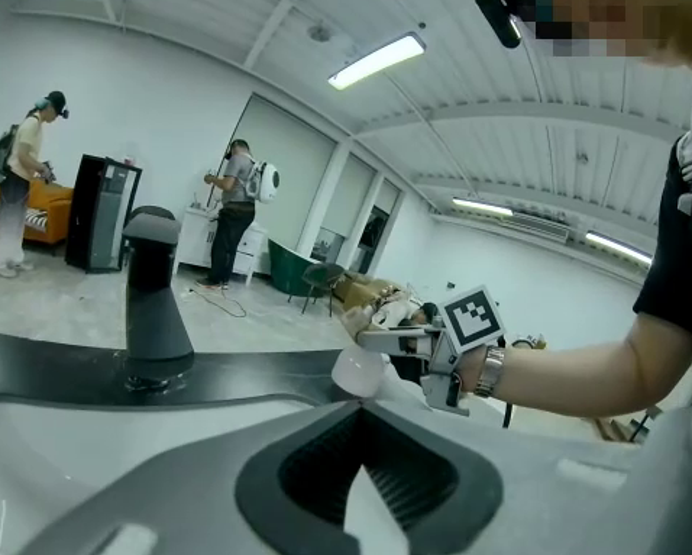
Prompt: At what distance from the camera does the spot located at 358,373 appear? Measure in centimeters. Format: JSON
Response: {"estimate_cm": 31}

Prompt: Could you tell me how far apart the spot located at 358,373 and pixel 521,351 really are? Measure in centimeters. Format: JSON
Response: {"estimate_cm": 23}

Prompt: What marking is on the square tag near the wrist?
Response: Black and white blocky pattern

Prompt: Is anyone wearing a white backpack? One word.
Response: Yes

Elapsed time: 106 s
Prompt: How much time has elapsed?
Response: 106 seconds have elapsed.

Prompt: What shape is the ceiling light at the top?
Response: Long rectangle

